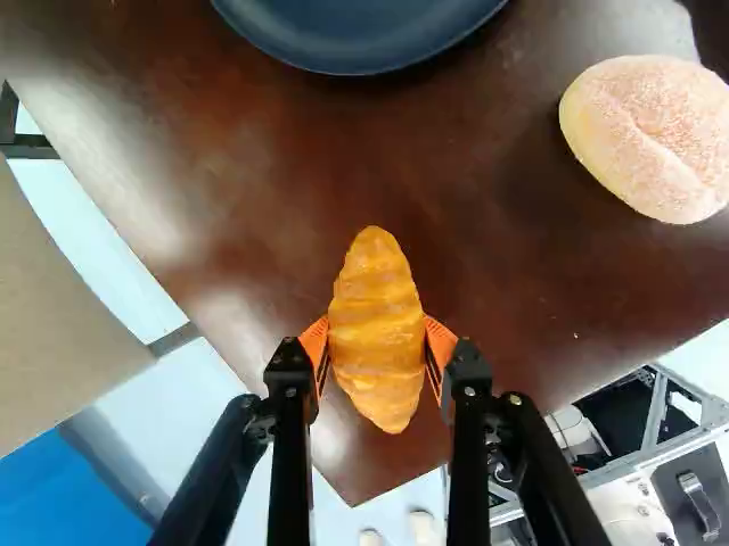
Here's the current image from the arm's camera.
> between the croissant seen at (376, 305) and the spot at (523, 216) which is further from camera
spot at (523, 216)
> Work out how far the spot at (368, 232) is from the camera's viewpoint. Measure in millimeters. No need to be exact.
158
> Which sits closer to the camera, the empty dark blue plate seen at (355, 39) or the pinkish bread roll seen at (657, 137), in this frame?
pinkish bread roll
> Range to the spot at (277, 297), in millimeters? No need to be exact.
240
